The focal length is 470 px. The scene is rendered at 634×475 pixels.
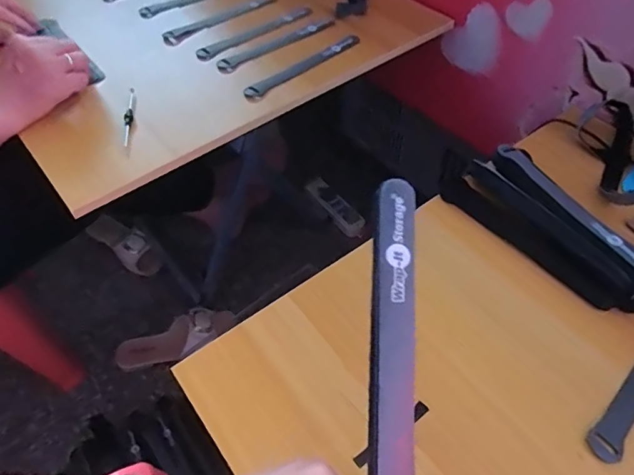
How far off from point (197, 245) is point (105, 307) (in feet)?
0.781

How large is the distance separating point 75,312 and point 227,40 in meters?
0.682

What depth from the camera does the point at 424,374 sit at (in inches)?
15.81

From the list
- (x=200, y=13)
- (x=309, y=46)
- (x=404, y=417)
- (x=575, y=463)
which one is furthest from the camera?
(x=200, y=13)

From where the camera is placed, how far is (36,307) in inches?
38.88

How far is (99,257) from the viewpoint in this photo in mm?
1067

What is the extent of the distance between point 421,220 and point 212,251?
26.07 inches

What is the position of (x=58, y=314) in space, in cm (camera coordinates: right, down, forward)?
(-55.8, 16.5, 101.4)

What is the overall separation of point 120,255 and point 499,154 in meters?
0.860

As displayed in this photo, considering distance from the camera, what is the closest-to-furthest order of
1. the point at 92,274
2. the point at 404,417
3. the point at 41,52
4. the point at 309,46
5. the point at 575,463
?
the point at 404,417 < the point at 575,463 < the point at 41,52 < the point at 309,46 < the point at 92,274

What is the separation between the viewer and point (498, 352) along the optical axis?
1.391 feet

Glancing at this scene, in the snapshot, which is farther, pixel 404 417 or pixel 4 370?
pixel 4 370

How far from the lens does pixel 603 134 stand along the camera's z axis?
60.0 centimetres

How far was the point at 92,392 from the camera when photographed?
3.103ft

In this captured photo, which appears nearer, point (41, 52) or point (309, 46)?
point (41, 52)

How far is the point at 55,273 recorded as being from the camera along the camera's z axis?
3.410 ft

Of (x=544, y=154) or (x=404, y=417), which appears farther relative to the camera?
(x=544, y=154)

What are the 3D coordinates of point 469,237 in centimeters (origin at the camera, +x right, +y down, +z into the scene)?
(16.6, 0.0, 51.0)

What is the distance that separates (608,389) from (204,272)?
833 millimetres

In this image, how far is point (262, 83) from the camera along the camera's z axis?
2.074 ft

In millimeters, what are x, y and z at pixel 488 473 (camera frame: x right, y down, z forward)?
(129, 179, 355)

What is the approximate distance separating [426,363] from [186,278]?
76.5 centimetres

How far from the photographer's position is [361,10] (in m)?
0.787
